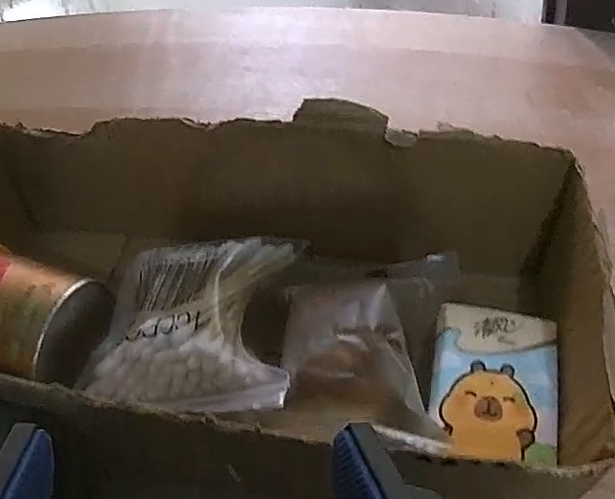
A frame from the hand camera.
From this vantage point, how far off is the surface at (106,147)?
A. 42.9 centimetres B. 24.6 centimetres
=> B
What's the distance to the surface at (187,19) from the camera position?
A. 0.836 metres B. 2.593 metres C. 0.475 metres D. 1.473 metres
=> C
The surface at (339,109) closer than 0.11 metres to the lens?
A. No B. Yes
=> A
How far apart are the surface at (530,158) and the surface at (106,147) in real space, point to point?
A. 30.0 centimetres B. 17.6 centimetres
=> B
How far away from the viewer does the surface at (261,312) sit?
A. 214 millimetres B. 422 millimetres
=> A
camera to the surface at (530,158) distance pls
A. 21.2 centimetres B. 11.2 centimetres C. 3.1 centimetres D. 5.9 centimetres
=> A
